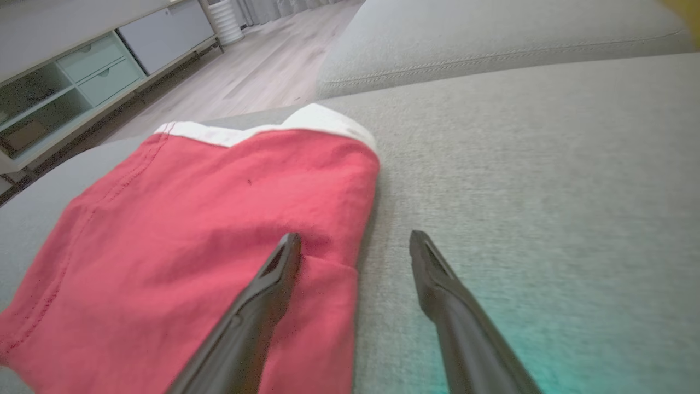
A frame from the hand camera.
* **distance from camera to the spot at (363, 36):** 0.48 m
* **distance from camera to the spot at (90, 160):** 0.37 m
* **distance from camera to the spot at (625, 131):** 0.14 m
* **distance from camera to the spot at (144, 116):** 1.78 m
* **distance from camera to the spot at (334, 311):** 0.09 m
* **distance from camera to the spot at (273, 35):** 2.54 m
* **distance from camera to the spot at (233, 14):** 2.65 m
